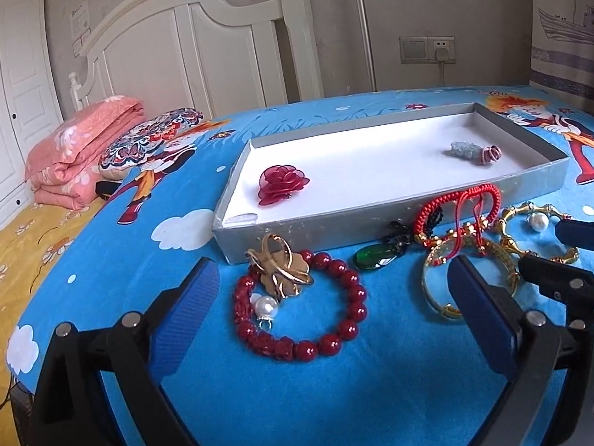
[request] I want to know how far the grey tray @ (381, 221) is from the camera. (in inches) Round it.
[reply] Somewhere near 7 inches.
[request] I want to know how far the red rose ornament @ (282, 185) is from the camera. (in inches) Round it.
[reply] Somewhere near 10 inches.
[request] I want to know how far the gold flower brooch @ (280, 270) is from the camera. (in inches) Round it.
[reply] Somewhere near 6 inches.
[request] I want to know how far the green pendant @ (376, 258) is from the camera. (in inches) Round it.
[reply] Somewhere near 7 inches.
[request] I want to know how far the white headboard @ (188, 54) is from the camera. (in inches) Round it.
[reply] Somewhere near 35 inches.
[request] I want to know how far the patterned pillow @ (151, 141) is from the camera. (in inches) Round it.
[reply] Somewhere near 25 inches.
